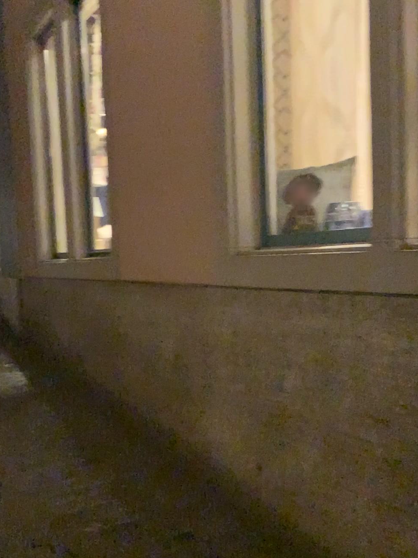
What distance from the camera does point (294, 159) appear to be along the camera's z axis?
3.22 meters

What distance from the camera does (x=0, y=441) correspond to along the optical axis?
12.6 feet

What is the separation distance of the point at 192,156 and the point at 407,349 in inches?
67.0

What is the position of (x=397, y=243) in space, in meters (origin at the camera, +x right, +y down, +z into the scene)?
(0.60, -0.11, 2.18)

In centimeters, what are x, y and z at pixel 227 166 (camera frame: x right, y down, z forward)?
(9, -52, 314)

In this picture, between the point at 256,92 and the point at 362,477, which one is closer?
the point at 362,477

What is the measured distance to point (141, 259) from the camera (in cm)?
405

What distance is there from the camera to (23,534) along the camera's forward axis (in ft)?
9.17

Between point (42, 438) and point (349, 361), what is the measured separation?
7.21 ft

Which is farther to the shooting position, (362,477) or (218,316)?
(218,316)

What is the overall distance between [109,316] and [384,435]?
256 centimetres

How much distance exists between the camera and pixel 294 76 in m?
3.15

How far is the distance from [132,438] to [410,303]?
2235 millimetres

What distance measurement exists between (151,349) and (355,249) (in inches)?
71.5

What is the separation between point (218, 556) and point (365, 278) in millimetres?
1223

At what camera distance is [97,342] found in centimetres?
469

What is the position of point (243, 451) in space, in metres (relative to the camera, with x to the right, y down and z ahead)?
(0.15, 0.76, 2.98)

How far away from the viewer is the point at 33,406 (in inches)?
176

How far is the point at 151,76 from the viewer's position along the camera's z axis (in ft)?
12.5

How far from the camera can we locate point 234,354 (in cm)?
308
